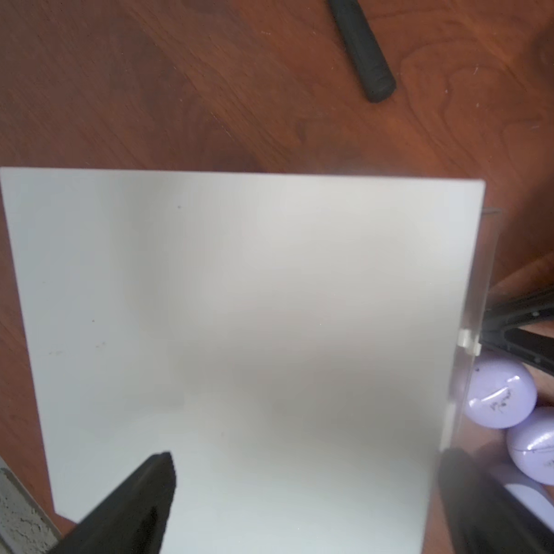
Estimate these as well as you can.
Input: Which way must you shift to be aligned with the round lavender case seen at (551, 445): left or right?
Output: Right, as far as I can tell.
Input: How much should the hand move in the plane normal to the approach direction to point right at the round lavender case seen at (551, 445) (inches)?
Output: Move the gripper 6.2 inches to the right and 3.6 inches down.
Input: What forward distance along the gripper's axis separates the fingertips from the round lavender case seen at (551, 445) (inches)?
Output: Estimated 2.9 inches.
